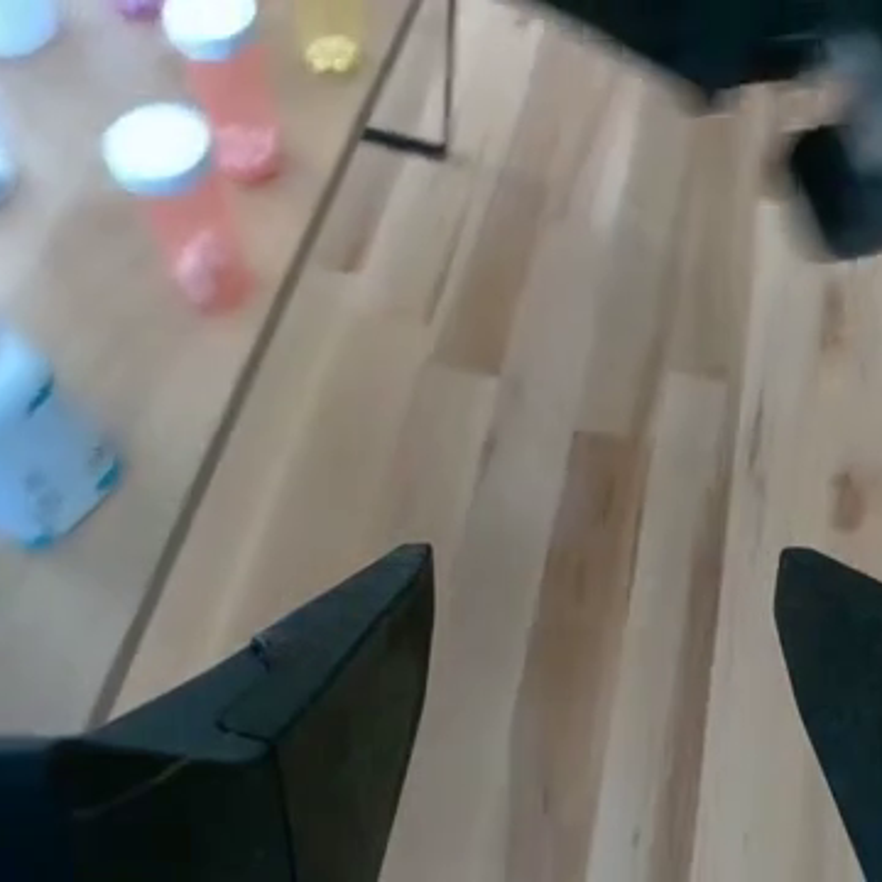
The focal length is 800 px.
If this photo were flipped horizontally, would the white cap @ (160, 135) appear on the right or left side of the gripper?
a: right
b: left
a

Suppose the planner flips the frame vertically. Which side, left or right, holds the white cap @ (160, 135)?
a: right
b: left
b

